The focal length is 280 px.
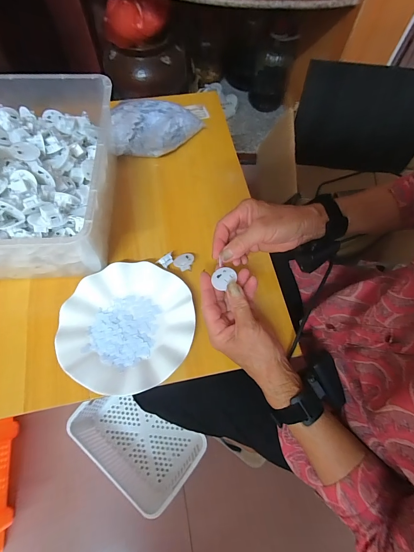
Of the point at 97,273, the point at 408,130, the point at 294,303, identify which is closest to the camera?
the point at 97,273

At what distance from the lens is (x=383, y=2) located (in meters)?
0.730

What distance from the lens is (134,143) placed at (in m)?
0.524

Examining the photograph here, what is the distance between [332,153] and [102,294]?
2.427ft

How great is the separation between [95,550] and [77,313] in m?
0.882

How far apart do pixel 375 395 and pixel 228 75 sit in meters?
1.438

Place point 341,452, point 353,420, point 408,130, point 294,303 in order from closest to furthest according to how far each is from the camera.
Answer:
point 341,452 < point 353,420 < point 294,303 < point 408,130

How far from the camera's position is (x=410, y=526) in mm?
251

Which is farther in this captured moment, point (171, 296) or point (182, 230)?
point (182, 230)

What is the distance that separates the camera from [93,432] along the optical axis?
2.554 ft

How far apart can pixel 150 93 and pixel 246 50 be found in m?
0.479

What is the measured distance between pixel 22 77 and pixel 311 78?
56.3 centimetres

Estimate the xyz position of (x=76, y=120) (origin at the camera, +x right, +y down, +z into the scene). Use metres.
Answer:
(-0.199, -0.238, 0.436)

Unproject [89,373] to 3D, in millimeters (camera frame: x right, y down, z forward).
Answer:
(-152, 126, 371)

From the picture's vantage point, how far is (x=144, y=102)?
53.9 centimetres

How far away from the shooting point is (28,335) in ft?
1.376

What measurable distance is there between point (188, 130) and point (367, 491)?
608 millimetres

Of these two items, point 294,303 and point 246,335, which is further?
point 294,303

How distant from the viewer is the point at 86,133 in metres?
0.452

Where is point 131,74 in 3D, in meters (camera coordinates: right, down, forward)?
(-0.267, -0.718, 1.016)

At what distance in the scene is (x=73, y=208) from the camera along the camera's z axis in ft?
1.197

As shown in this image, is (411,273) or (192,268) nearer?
(411,273)

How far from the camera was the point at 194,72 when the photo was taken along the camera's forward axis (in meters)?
1.282
